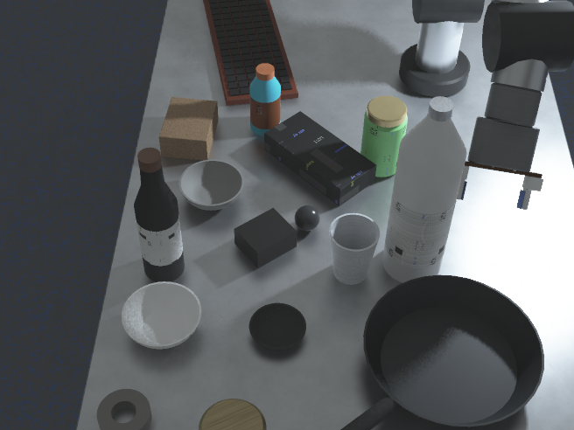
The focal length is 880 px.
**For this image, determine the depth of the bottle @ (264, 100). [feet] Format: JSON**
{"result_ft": 4.8}

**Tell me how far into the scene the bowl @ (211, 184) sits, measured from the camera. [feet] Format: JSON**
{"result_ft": 4.7}

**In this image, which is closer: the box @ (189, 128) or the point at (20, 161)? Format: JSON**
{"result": "box @ (189, 128)"}

